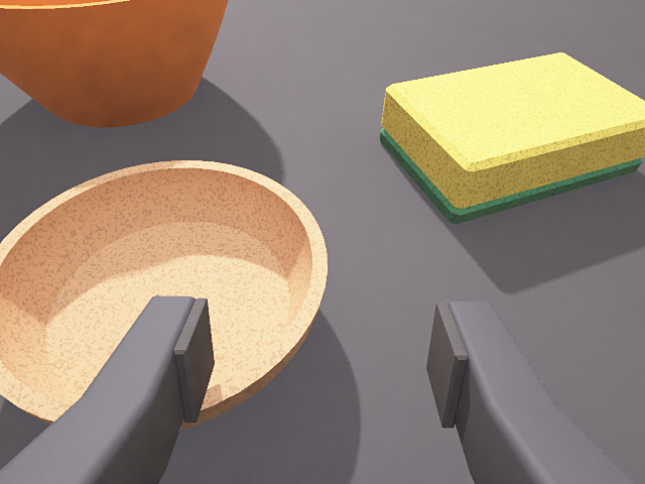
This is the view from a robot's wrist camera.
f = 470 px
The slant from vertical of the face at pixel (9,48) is 20°.
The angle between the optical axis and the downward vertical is 44°.
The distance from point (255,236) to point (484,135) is 8.1 centimeters.
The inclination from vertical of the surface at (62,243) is 23°.
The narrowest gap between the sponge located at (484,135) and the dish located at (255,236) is 5.1 centimeters.
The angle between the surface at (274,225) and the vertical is 23°.
